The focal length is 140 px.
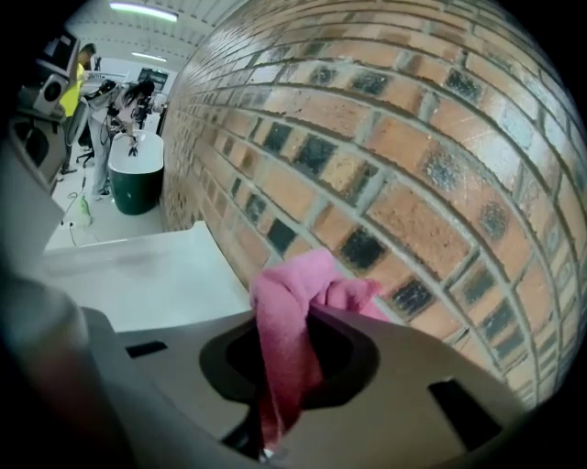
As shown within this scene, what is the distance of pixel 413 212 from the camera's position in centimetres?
10.9

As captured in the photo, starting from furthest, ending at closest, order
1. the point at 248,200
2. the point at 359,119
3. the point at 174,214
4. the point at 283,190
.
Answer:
the point at 174,214 > the point at 248,200 > the point at 283,190 > the point at 359,119

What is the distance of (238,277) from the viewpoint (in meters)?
0.302

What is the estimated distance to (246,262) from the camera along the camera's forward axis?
0.897ft

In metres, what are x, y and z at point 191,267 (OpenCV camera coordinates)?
(-0.252, 0.087, 0.293)

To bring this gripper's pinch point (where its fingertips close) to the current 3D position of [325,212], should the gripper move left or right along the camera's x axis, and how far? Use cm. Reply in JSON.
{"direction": "right", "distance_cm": 4.6}

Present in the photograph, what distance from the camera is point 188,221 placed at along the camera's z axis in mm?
502

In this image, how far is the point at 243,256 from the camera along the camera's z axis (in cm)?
27.6

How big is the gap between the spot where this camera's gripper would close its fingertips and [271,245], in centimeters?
12.4

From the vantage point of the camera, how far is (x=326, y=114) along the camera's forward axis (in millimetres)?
143

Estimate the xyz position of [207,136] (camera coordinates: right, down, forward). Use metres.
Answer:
(-0.267, -0.303, 0.340)

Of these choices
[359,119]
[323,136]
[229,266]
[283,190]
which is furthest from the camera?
[229,266]

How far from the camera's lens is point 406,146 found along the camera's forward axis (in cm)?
10.2

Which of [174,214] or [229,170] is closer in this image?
[229,170]

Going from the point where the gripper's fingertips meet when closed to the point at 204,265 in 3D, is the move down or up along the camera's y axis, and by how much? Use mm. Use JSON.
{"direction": "down", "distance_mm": 28}

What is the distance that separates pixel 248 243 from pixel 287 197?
126 mm

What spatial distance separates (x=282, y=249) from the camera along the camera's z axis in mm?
212

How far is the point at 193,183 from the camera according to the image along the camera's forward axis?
0.430 metres

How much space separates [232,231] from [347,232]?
238 millimetres

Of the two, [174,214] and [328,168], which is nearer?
[328,168]

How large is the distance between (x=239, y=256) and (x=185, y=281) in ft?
0.499

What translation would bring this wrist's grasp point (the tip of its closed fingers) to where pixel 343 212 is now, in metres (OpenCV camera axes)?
(0.064, -0.076, 0.045)

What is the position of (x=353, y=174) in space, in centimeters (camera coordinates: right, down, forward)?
(6.6, -6.4, 13.8)

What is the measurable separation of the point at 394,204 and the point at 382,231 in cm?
3.0

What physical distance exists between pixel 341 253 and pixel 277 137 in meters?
0.194

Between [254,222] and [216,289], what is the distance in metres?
0.187

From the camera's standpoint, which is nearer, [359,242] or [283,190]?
[359,242]
